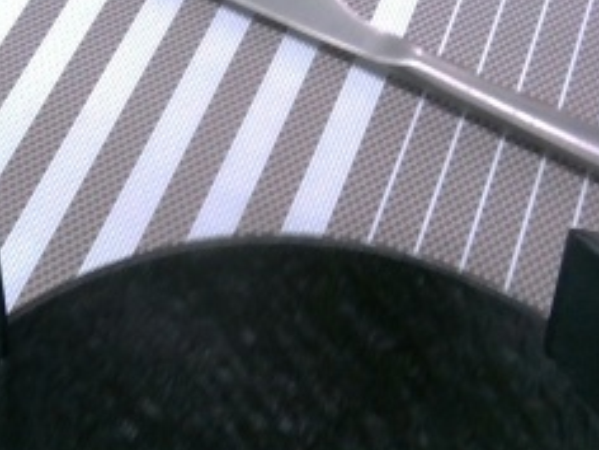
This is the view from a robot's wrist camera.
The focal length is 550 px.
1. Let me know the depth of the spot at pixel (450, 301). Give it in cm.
Approx. 13.1 cm.
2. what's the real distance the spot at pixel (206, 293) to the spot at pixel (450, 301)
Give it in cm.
Approx. 5.5 cm.
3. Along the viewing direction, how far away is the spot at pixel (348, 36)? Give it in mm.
Approx. 171 mm.
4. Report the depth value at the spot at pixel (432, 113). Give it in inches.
Approx. 6.7 in.
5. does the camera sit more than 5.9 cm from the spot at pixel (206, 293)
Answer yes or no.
Yes.
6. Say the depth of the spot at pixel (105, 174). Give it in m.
Approx. 0.151 m.
